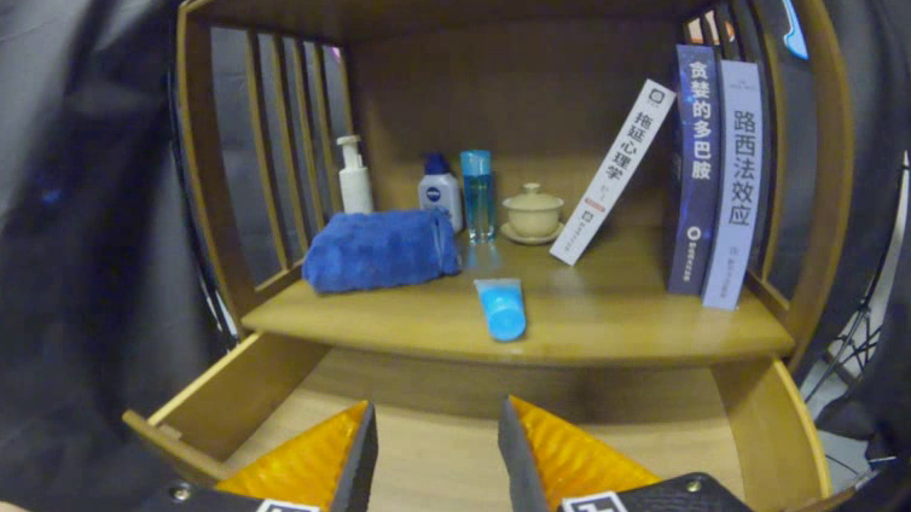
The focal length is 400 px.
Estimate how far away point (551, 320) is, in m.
0.33
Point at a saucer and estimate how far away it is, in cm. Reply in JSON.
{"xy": [508, 232], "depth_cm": 54.4}
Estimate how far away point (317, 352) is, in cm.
46.7
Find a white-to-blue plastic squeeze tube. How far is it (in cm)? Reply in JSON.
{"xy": [497, 289], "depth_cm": 36.6}
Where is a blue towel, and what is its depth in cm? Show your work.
Location: (378, 250)
Edges: (305, 256), (454, 242)
Apparent size = √((454 − 305)² + (256 − 242)²) = 150 px
Actual size ≈ 16.4 cm
Distance from the camera = focal length × actual size ÷ apparent size = 400 × 16.4 ÷ 150 = 43.7 cm
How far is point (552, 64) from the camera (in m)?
0.50
